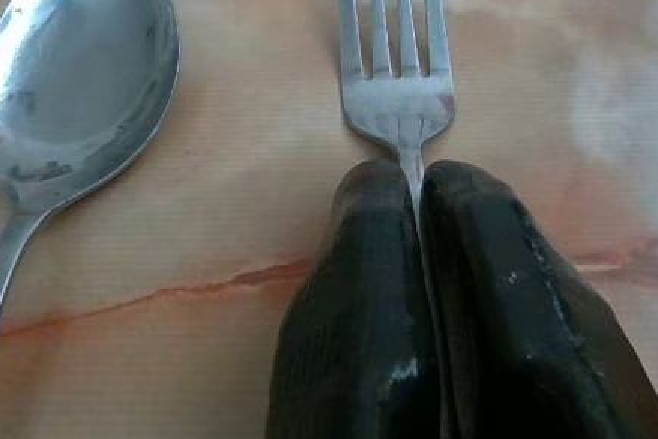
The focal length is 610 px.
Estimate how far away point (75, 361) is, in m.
0.09
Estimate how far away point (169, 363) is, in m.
0.09
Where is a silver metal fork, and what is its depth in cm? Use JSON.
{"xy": [400, 110], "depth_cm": 12.1}
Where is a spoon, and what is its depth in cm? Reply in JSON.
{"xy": [78, 65], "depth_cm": 11.4}
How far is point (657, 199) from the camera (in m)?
0.11
